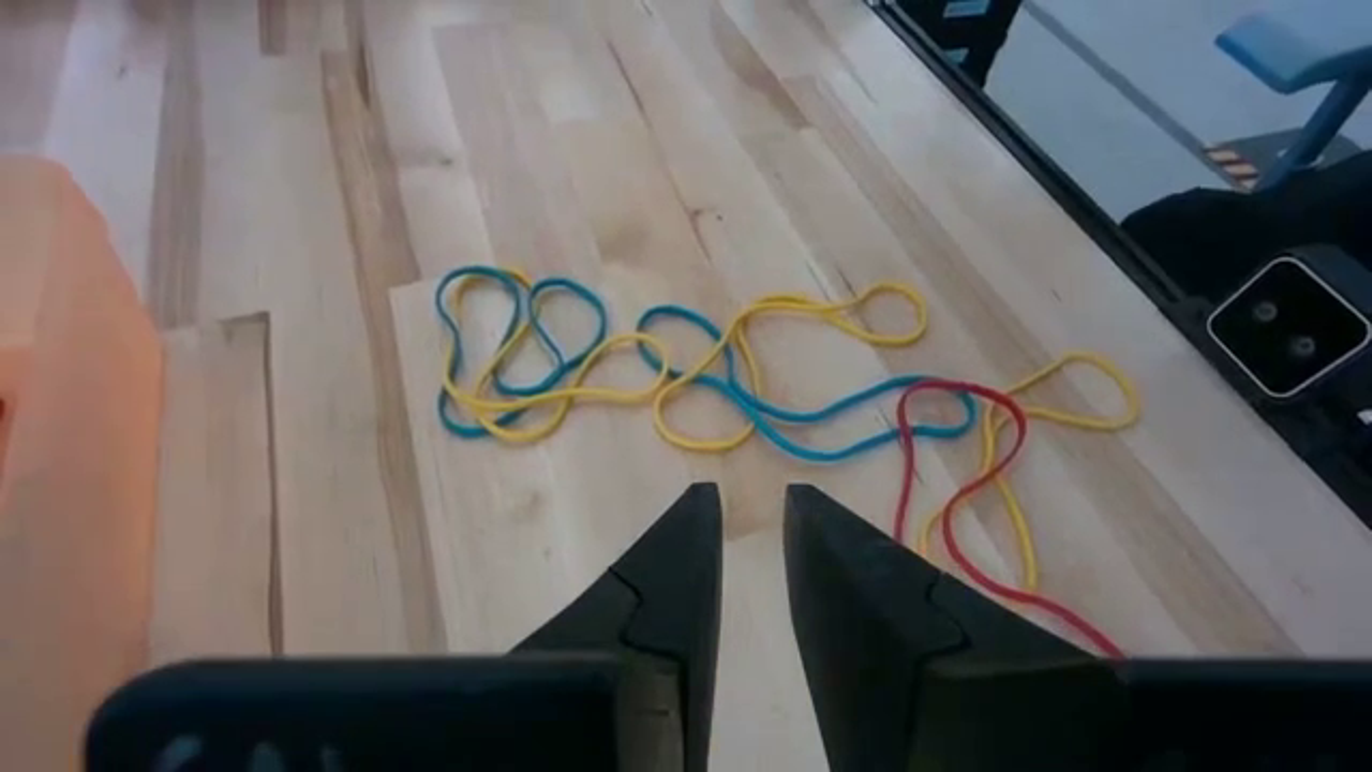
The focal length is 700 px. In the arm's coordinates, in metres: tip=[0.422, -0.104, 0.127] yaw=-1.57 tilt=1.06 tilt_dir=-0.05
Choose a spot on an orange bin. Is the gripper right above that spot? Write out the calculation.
Orange bin: pixel (78, 335)
Going straight down, the gripper lands at: (697, 722)
Gap right in the picture: about -0.179 m
Gap up in the picture: about 0.081 m
Picture right, in the arm's axes = (cos(yaw), sin(yaw)) = (cos(-1.57), sin(-1.57)) = (0.001, -1.000)
Picture up, in the arm's axes = (-sin(yaw), cos(yaw)) = (1.000, 0.001)
Move = gap right * picture right + gap up * picture up = -0.179 * (0.001, -1.000) + 0.081 * (1.000, 0.001) = (0.081, 0.179) m
Target = tip + move = (0.422, -0.104) + (0.081, 0.179) = (0.503, 0.075) m
Length of the move = sqrt(0.081^2 + 0.179^2) = 0.196 m
Lined up (within 0.02 m)? 0.196 >= 0.02, so no
